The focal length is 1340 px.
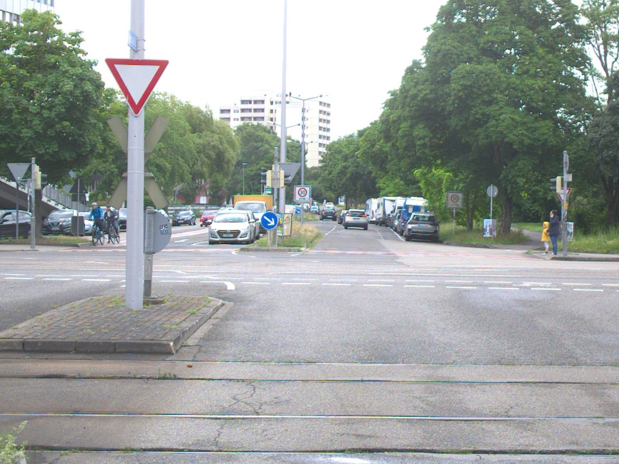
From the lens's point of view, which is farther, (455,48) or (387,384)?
(455,48)

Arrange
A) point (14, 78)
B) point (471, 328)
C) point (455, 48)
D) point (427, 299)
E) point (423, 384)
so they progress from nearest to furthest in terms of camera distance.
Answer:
point (423, 384)
point (471, 328)
point (427, 299)
point (14, 78)
point (455, 48)

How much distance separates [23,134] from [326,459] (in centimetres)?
4419

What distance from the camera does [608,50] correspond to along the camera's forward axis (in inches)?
2712

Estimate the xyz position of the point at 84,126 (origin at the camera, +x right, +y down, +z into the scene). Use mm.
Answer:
(-8632, -4026, 51318)

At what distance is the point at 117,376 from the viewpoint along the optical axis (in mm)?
11880

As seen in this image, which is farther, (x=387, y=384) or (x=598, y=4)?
(x=598, y=4)

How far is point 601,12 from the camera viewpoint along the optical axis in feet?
210

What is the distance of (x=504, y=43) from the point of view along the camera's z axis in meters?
68.3

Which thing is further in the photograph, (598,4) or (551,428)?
(598,4)

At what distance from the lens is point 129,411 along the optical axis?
9.92 m

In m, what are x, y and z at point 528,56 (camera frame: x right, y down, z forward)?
(12.22, -9.71, 74.36)

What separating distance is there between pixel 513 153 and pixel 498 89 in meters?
5.19

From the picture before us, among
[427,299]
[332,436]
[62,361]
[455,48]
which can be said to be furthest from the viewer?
[455,48]

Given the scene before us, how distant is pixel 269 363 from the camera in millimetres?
13283

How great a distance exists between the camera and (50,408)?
10.1 metres

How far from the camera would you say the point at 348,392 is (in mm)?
11254

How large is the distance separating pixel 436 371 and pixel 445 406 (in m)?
2.42

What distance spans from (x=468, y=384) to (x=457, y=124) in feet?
202

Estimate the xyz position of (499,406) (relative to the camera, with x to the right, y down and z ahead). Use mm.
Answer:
(1489, 1363, 10474)

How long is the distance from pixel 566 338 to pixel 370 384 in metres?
4.23

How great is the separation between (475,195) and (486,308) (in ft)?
192

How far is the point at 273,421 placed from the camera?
31.4 feet
